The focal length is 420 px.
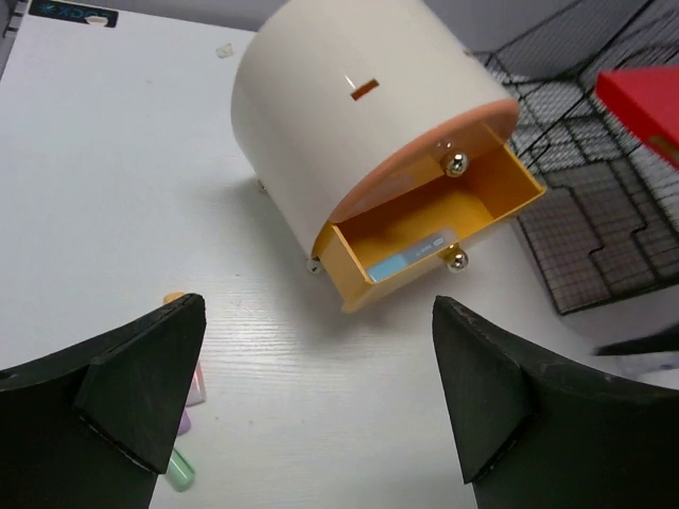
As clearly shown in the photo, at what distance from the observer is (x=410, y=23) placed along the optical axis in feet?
1.090

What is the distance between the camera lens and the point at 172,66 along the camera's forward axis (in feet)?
1.899

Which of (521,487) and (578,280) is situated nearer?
(521,487)

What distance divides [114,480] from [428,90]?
0.304 meters

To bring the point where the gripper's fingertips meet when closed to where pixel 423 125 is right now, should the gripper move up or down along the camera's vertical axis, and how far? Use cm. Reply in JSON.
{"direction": "up", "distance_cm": 11.3}

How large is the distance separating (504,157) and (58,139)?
1.696ft

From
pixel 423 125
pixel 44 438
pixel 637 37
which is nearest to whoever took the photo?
pixel 44 438

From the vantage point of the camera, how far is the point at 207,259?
1.590 ft

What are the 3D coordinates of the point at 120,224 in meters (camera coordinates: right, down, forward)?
(-0.244, -0.040, 0.478)

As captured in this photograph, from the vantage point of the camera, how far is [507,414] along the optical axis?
85mm

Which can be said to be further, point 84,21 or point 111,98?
point 84,21

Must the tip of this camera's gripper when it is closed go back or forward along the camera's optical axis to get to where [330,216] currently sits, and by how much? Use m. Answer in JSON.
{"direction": "forward", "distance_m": 0.183}

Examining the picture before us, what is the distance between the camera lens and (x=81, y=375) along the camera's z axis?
0.260 feet

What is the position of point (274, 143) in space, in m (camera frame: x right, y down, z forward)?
(-0.050, -0.101, 0.365)

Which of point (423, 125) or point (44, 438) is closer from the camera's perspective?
point (44, 438)

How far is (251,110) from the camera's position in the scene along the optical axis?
14.70 inches

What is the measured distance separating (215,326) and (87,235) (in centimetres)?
17.8

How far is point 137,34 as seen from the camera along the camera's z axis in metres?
0.587

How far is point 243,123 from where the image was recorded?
397 mm

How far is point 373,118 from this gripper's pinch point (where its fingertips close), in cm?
20.0

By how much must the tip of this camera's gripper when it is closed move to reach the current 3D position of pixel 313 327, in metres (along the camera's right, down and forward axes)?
(-0.015, 0.062, 0.332)

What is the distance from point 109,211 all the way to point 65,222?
4.7cm

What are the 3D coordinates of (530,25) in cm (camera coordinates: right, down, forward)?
(32.1, -37.5, 66.3)

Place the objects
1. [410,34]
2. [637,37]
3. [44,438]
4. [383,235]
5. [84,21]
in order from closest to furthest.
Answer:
1. [44,438]
2. [410,34]
3. [383,235]
4. [84,21]
5. [637,37]

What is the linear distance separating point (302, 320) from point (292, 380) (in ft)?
0.222

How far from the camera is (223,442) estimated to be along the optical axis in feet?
1.365

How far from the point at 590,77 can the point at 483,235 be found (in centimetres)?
57.2
